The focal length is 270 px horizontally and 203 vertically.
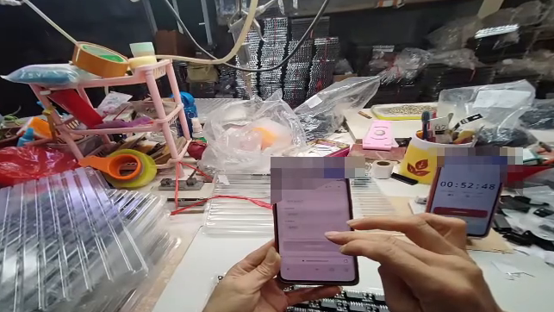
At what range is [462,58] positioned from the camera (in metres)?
2.644

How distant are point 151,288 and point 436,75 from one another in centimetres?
287.9

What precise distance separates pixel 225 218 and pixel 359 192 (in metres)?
0.287

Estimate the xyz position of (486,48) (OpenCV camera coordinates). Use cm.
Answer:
(165.6, -113.5, 278.2)

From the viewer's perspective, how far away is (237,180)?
0.589m

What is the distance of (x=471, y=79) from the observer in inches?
105.42

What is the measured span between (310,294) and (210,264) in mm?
189

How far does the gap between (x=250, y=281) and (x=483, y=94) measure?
835mm

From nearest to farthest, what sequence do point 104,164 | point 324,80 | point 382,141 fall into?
1. point 104,164
2. point 382,141
3. point 324,80

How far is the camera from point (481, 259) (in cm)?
42.3

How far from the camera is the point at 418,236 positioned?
206 millimetres

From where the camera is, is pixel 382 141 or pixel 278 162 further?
pixel 382 141

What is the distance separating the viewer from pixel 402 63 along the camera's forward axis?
2.610 metres

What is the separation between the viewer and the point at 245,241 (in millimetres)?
423

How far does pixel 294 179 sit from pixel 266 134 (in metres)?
0.442

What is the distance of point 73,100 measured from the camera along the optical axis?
1.775 ft

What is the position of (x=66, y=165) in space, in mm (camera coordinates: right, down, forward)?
(-548, 26, 615)

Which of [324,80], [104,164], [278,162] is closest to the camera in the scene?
[278,162]

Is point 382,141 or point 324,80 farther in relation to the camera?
point 324,80

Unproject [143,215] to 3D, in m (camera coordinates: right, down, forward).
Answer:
(-0.188, 0.112, 0.344)

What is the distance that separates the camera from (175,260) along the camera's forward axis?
0.389 m

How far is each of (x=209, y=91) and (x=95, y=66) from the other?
3.243m
